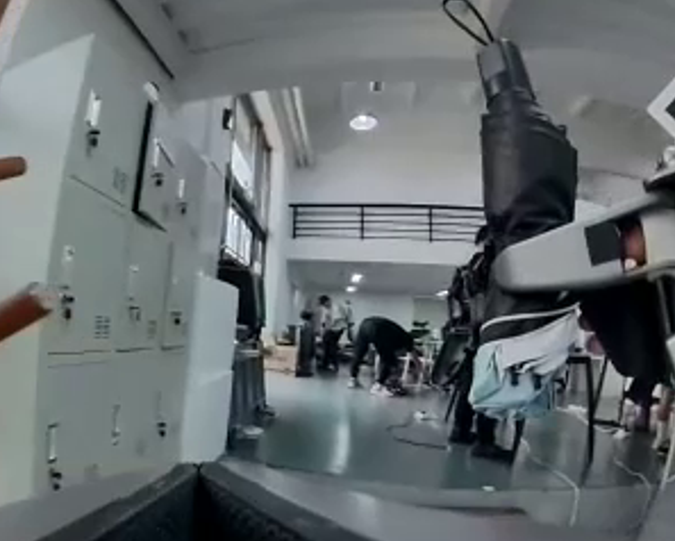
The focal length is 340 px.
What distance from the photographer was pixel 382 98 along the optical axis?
5760 mm

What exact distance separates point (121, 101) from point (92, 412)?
939 millimetres

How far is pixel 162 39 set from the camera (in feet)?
5.682

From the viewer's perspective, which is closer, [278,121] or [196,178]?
[196,178]

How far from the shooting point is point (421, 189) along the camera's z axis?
19.010ft

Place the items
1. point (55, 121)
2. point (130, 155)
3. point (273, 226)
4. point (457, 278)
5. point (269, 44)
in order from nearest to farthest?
1. point (55, 121)
2. point (130, 155)
3. point (269, 44)
4. point (457, 278)
5. point (273, 226)

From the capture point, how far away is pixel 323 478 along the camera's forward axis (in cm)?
172.5

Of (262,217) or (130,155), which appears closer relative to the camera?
(130,155)

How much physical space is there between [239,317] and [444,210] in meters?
3.889

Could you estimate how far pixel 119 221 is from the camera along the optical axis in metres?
0.850

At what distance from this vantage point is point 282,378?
493.2 centimetres

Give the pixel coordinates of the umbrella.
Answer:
(523, 160)

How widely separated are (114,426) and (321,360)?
5.007 meters

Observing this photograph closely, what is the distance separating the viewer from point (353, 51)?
2017 millimetres

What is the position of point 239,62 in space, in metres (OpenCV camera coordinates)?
(-0.540, -1.382, 2.054)

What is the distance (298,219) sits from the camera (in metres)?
5.756

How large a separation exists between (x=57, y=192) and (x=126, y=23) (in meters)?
1.516

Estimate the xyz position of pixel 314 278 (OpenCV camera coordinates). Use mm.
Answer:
(-380, 135, 6069)
